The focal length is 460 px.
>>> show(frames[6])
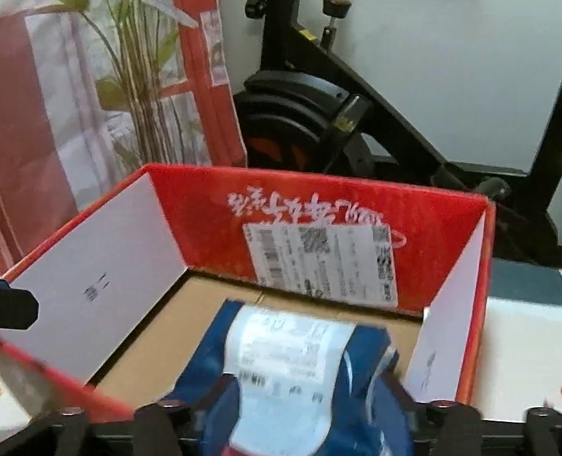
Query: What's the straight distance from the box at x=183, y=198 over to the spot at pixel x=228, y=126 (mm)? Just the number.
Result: 488
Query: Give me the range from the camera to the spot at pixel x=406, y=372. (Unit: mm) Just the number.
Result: 309
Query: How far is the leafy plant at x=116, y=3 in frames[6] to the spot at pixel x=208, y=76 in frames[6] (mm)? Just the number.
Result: 245
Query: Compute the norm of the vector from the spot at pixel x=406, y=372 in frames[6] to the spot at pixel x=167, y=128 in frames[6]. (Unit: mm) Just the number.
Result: 580
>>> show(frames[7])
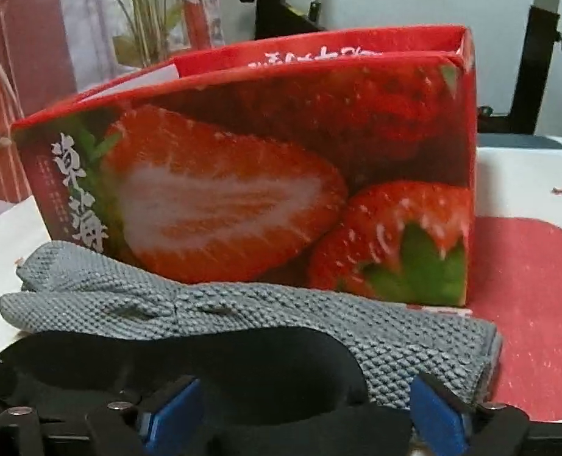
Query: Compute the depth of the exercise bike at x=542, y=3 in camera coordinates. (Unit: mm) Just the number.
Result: 680
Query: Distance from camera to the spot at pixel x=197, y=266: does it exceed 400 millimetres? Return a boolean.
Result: false
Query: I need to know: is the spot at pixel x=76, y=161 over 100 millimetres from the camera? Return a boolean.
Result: true
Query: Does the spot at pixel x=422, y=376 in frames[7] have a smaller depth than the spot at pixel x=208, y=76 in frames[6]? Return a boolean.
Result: true
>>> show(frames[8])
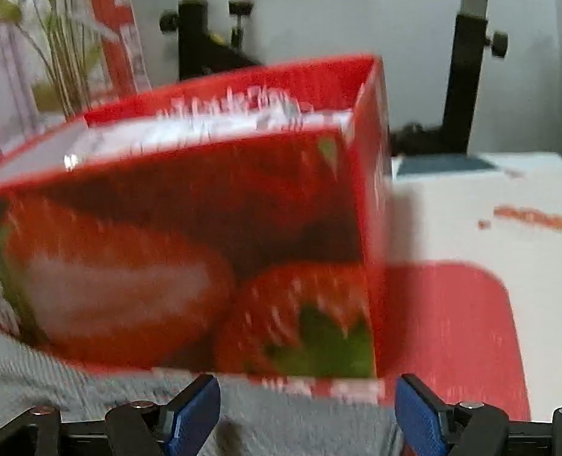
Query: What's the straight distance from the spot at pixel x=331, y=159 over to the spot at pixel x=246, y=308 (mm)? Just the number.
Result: 82
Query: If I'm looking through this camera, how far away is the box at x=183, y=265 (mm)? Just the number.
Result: 201
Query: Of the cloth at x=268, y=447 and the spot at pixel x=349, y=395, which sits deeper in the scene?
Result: spot at pixel x=349, y=395
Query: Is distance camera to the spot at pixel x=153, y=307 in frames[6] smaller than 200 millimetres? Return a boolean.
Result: false
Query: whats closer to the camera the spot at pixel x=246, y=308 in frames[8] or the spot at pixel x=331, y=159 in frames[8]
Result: spot at pixel x=331, y=159 in frames[8]
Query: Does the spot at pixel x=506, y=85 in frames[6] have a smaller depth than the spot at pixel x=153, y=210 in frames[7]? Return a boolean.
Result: false
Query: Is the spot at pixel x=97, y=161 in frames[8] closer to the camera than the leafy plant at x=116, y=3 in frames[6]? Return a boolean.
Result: true
